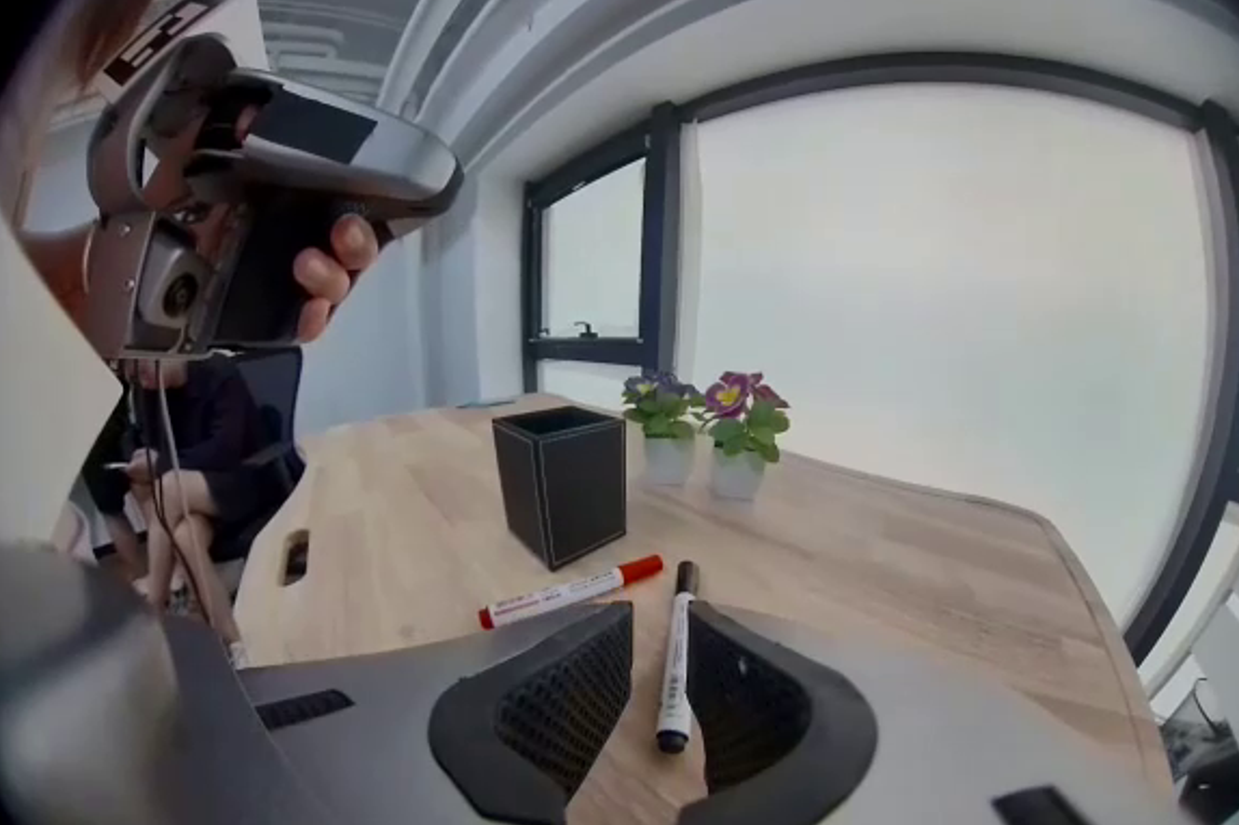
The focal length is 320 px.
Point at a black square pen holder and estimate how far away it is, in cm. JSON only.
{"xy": [562, 487], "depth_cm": 24.4}
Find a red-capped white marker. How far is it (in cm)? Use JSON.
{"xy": [570, 594], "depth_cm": 21.7}
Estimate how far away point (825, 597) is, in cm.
22.8
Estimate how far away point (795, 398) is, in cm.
88.7
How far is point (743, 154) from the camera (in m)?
0.79
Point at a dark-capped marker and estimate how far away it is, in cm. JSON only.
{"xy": [674, 657], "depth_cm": 17.0}
